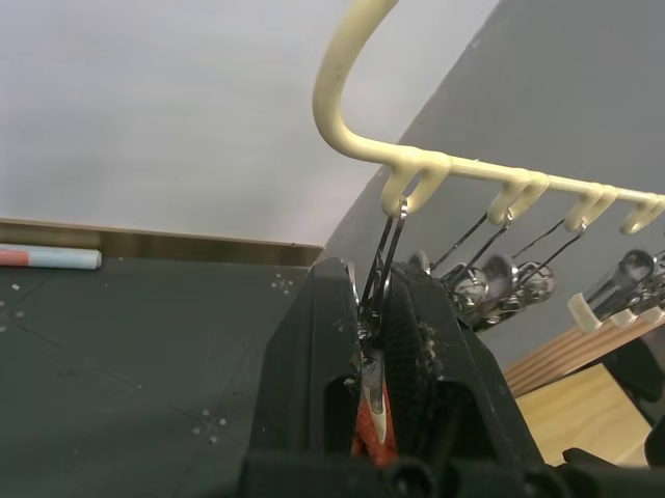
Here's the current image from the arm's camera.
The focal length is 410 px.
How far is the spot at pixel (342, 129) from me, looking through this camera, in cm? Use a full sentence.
Relative to the camera, the spot at pixel (342, 129) sits at a depth of 7.5 centimeters.
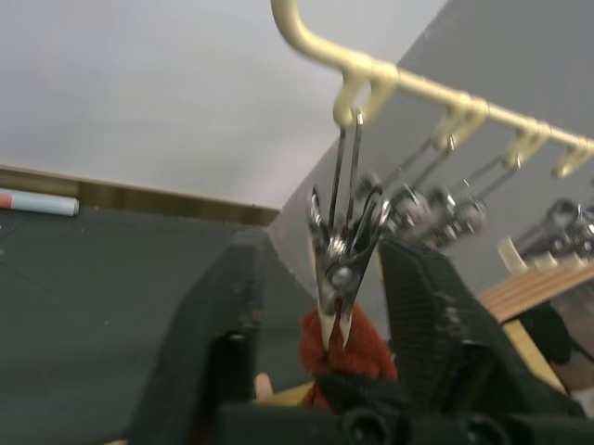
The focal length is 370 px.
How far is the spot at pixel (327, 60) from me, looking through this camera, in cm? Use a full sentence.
Relative to the camera, the spot at pixel (327, 60) sits at a depth of 12.1 centimeters.
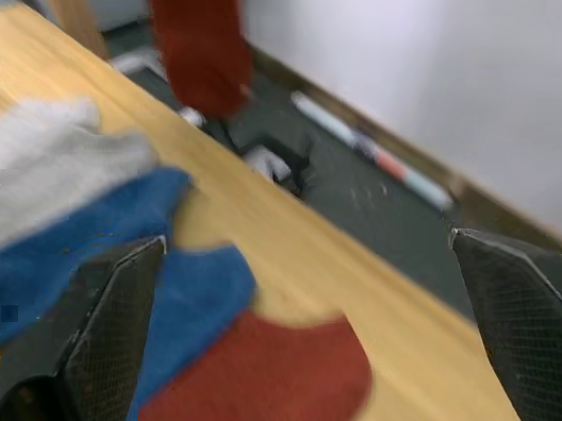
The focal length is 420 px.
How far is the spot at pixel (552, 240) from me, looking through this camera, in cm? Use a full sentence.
Relative to the camera, the spot at pixel (552, 240) sits at a depth of 98.2 centimeters.
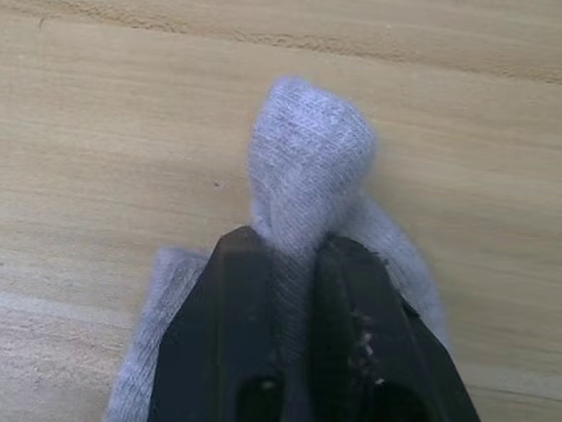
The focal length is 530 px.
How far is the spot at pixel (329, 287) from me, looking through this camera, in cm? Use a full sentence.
Relative to the camera, the spot at pixel (329, 287) sits at a depth of 7.7 centimeters.
